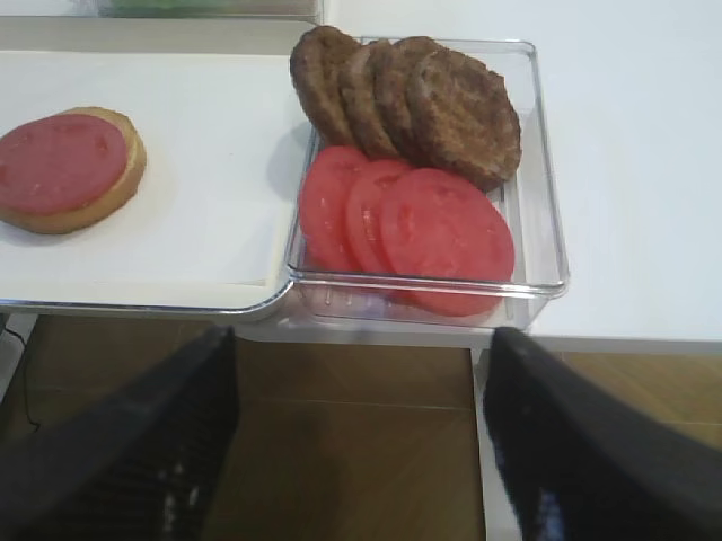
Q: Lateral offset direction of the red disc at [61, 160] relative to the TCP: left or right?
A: Left.
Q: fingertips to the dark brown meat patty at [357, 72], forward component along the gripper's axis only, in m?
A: 0.230m.
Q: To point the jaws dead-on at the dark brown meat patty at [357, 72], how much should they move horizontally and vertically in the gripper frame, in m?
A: Left by 0.002m / up by 0.048m.
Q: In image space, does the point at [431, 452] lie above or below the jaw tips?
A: Below.
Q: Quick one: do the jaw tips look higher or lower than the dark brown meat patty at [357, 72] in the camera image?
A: Lower.
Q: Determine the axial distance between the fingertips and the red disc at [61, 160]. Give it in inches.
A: 9.0in.
